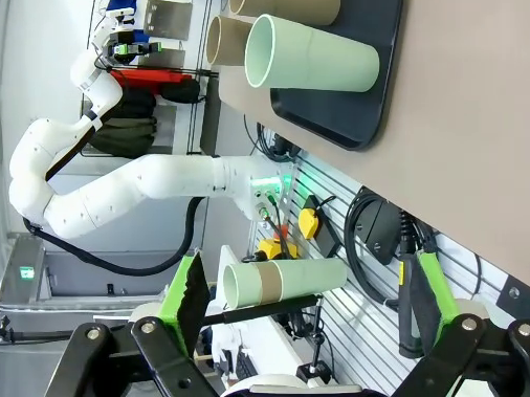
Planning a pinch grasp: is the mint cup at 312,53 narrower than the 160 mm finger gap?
yes
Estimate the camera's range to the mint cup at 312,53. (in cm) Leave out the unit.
42.2
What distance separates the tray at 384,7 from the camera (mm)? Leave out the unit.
468
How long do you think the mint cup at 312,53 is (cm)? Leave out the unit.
17.4
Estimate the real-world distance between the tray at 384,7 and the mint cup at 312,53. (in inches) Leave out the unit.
5.3
